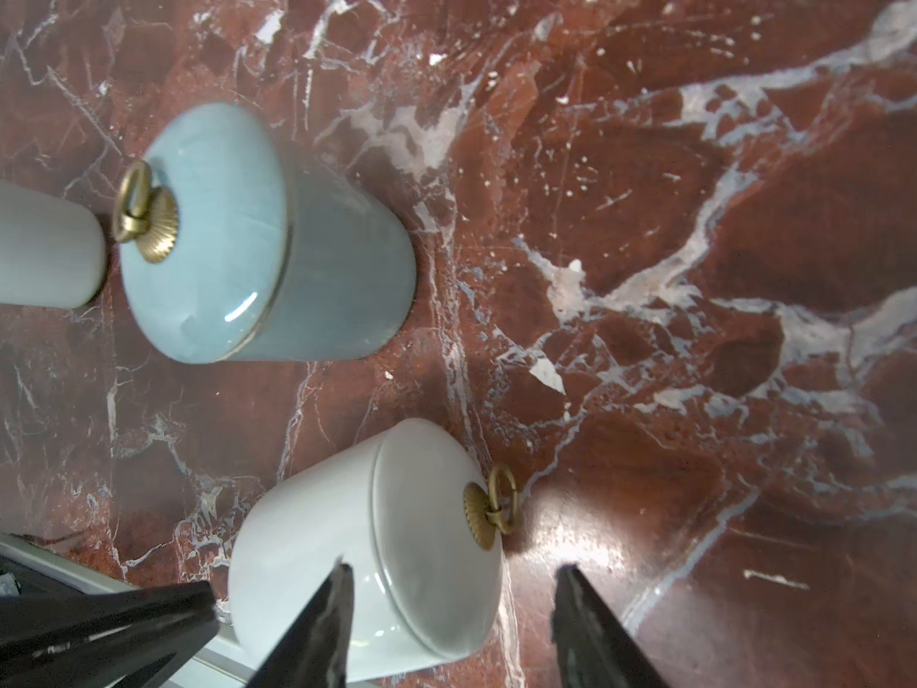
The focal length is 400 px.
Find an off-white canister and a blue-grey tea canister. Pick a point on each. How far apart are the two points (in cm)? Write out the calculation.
Off-white canister: at (372, 510), depth: about 11.7 cm
Blue-grey tea canister: at (266, 260), depth: about 11.5 cm
Offset in the image plane: about 7.5 cm
Depth offset = 11.7 - 11.5 = 0.2 cm
Straight-line distance = sqrt(offset in the image plane^2 + depth offset^2) = sqrt(7.5^2 + 0.2^2) = 7.5 cm
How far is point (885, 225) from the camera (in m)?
0.127
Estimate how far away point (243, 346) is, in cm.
12.6
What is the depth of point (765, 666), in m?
0.137
